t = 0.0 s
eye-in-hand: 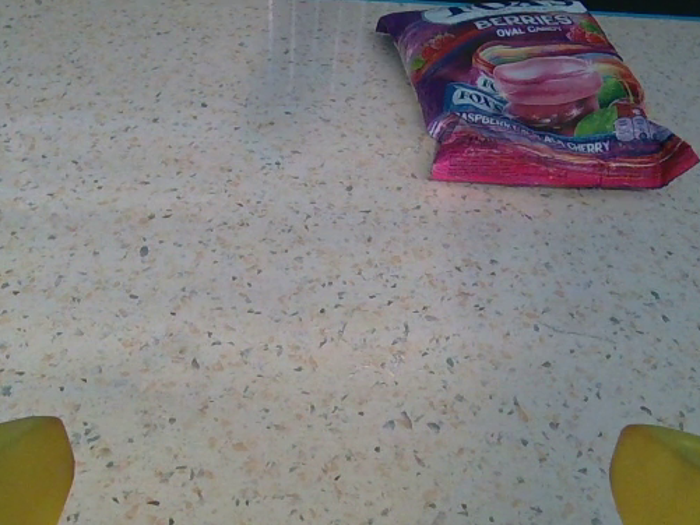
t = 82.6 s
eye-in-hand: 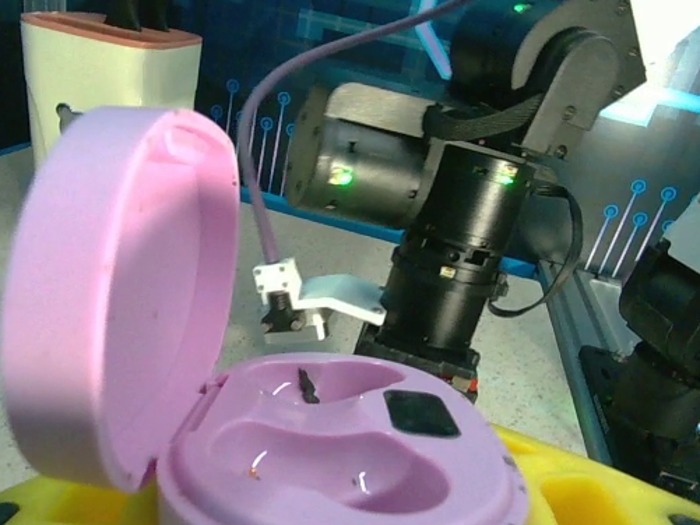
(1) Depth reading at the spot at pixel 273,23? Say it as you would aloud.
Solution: twenty-seven inches
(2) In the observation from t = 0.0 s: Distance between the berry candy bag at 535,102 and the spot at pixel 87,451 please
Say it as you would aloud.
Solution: ten inches
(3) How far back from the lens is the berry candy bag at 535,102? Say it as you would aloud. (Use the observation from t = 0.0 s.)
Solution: eleven inches
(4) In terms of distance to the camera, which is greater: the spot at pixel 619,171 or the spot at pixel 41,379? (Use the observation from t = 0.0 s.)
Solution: the spot at pixel 619,171
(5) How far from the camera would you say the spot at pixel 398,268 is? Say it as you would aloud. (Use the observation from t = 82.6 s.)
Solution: twelve inches
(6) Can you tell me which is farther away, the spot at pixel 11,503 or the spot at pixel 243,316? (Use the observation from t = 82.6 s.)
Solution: the spot at pixel 243,316
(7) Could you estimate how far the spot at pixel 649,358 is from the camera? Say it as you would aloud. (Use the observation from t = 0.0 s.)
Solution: eight inches
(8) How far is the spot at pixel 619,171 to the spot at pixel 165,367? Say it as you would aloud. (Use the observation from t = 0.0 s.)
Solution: nine inches
